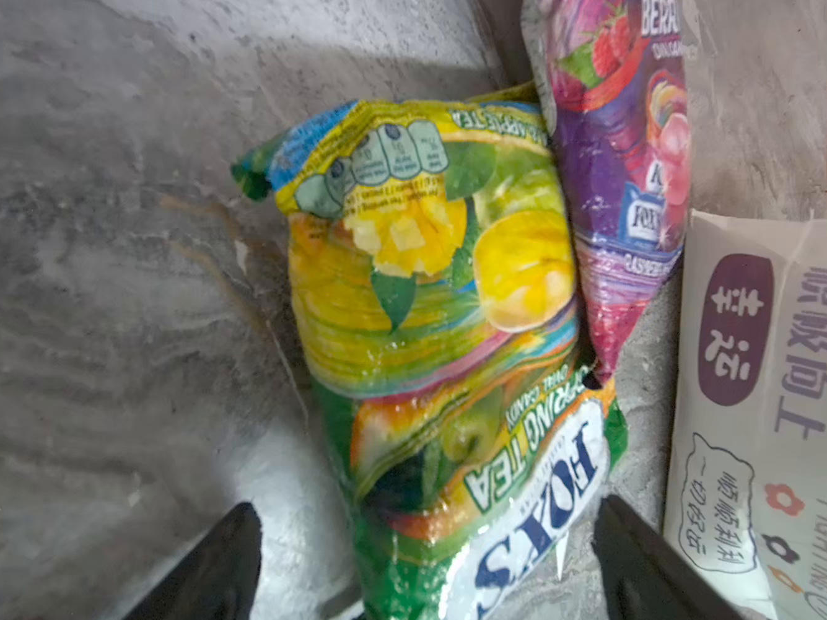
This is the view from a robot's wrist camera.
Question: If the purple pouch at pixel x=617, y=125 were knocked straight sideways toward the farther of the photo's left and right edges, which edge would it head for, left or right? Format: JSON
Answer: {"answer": "left"}

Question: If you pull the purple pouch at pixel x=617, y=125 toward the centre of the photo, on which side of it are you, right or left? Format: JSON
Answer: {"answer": "left"}

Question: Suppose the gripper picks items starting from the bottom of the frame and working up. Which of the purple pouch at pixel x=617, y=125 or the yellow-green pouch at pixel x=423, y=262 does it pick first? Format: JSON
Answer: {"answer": "the yellow-green pouch"}

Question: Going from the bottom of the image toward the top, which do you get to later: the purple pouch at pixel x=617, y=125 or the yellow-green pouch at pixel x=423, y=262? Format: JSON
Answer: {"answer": "the purple pouch"}

